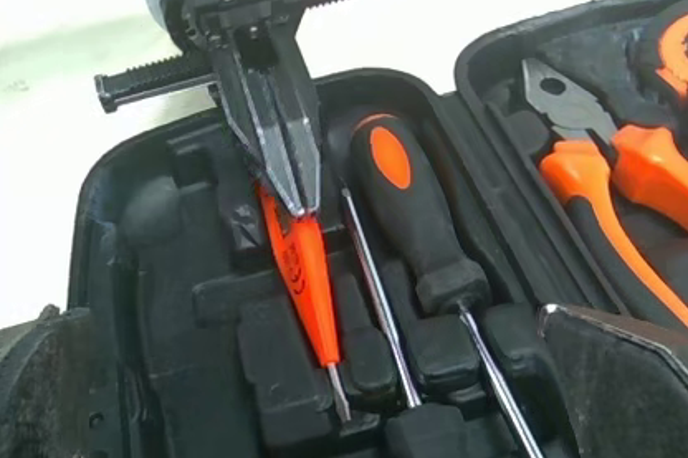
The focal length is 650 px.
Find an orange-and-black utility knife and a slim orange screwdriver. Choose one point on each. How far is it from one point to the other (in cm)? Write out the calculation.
Orange-and-black utility knife: at (596, 152), depth ~ 22.0 cm
Slim orange screwdriver: at (298, 247), depth ~ 21.8 cm
Offset across the image ~ 10.8 cm
Depth offset = 22.0 - 21.8 = 0.2 cm
Straight-line distance = sqrt(offset across the image**2 + depth offset**2) = sqrt(10.8**2 + 0.2**2) = 10.8 cm
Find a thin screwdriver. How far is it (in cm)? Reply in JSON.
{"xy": [397, 177], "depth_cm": 22.8}
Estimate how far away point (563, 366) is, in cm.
9.5
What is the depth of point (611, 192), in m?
0.227
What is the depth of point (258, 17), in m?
0.224
